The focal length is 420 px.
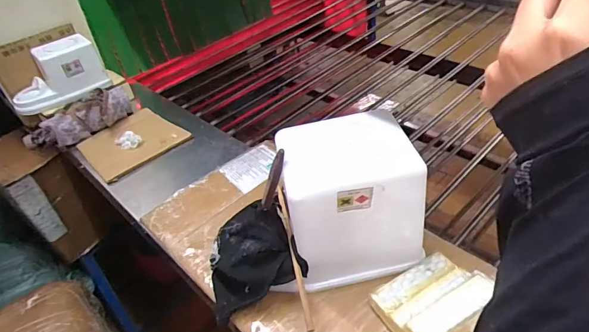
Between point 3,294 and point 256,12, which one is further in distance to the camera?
point 256,12

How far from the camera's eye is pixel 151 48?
1105 mm

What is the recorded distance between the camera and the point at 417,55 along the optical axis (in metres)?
1.467

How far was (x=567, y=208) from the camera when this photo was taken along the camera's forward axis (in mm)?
207

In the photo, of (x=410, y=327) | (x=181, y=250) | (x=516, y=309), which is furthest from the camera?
(x=181, y=250)

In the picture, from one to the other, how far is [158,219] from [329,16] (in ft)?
4.300

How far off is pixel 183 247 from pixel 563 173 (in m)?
0.509

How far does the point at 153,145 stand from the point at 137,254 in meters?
0.596

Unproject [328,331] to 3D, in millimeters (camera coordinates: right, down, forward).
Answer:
(39, 188, 475)

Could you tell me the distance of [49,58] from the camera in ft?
2.791

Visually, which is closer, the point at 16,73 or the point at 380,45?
the point at 16,73

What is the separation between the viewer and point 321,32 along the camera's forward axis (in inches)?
73.80

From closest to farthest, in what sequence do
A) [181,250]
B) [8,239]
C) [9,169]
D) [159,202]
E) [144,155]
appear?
1. [181,250]
2. [159,202]
3. [144,155]
4. [9,169]
5. [8,239]

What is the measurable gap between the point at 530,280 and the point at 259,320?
351 mm

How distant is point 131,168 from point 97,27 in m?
0.426

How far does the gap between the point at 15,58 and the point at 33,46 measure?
44 mm

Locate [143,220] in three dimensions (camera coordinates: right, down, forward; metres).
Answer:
(-0.237, 0.086, 0.659)

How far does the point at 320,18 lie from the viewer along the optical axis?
5.618 ft

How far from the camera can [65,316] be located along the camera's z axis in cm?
63.3

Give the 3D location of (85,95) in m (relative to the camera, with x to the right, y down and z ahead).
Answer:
(-0.459, -0.156, 0.916)

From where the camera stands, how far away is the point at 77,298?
2.130 feet

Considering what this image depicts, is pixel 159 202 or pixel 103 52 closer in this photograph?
pixel 159 202

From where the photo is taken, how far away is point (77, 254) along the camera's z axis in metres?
1.118
